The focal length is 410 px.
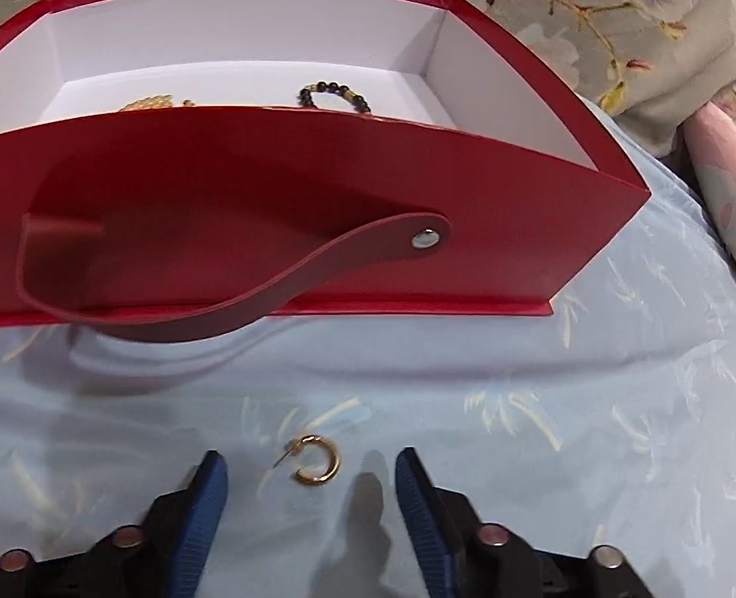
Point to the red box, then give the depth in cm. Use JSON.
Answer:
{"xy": [243, 186], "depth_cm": 11.1}

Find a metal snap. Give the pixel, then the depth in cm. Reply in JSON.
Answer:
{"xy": [425, 241], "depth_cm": 14.5}

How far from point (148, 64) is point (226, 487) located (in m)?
0.322

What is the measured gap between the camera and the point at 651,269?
0.297 meters

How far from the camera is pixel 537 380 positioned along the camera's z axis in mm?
175

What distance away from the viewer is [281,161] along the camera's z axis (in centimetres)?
10.7

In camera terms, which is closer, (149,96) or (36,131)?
(36,131)

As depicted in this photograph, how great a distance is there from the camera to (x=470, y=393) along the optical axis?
159 millimetres

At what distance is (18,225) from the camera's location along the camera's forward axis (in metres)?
0.095

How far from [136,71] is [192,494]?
0.326 m

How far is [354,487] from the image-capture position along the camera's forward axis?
0.409 feet

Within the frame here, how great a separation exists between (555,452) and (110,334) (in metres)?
0.172

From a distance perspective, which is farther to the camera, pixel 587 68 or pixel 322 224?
pixel 587 68

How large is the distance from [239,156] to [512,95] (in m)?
0.200

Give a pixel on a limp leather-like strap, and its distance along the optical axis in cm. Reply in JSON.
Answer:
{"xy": [243, 303], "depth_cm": 10.5}

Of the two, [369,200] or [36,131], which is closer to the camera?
[36,131]

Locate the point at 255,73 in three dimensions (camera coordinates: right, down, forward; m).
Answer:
(-0.079, -0.178, 0.274)

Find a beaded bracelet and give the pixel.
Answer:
[335,95]

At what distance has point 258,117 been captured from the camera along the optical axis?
0.094 metres

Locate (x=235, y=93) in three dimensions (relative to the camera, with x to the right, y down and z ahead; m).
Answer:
(-0.086, -0.148, 0.252)

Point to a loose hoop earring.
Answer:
(316,461)

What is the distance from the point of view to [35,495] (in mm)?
90
